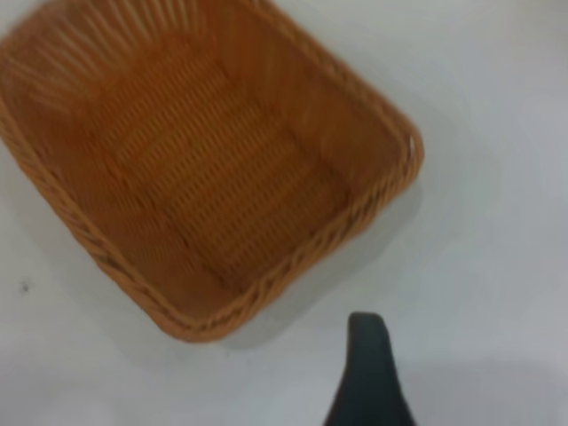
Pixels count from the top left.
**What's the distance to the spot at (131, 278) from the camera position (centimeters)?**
32.0 cm

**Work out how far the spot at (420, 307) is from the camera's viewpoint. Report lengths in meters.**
0.383 m

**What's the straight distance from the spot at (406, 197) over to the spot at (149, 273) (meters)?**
0.200 m

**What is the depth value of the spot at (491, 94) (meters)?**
0.437 m

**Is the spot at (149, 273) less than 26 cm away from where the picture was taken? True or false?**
false

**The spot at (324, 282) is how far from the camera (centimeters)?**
39.8 cm

